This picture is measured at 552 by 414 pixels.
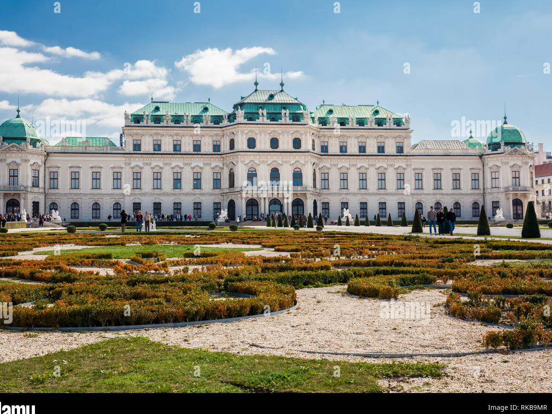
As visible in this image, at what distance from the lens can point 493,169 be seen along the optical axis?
207 feet

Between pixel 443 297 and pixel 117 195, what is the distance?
184 feet

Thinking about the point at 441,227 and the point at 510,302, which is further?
the point at 441,227

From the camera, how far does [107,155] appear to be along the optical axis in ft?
195

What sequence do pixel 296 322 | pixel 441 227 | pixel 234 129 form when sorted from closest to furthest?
1. pixel 296 322
2. pixel 441 227
3. pixel 234 129

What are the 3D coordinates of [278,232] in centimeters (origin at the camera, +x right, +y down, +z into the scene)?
(16, 166, 2977)

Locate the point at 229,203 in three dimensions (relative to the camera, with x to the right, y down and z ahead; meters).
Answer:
(-5.97, -0.51, 59.69)

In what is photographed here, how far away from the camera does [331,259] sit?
14.3 m

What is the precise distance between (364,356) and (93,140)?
63.7m

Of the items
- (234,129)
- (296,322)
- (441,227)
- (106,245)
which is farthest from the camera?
(234,129)

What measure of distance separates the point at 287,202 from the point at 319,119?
13217mm

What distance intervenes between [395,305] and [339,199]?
5497cm

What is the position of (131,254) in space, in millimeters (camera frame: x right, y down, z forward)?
(-4867, 1606, 15531)

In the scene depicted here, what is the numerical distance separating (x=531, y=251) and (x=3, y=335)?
14.6m

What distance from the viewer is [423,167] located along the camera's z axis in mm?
63965

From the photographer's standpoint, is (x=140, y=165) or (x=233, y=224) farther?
(x=140, y=165)

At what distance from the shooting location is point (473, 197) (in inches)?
2509

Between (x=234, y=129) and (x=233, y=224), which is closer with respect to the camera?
(x=233, y=224)

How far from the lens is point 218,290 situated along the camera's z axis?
8.97 metres

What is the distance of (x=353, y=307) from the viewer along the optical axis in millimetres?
7582

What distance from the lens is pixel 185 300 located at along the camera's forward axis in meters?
7.20

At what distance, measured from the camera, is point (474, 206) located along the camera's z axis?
6366 cm
